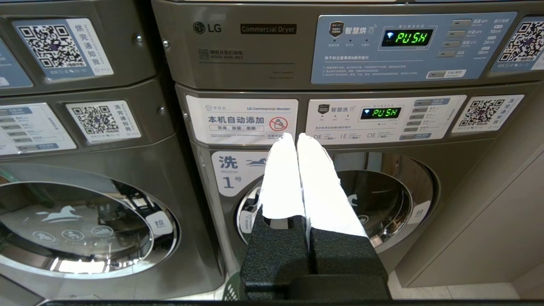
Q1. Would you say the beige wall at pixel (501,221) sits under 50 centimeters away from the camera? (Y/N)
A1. N

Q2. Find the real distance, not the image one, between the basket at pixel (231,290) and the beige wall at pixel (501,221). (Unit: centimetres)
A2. 87.7 centimeters

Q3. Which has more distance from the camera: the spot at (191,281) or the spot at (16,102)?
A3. The spot at (191,281)

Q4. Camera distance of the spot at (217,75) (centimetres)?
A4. 43.0 centimeters

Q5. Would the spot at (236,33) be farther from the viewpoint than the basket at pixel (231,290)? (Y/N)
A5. N

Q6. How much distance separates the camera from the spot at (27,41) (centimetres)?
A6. 38.6 centimeters

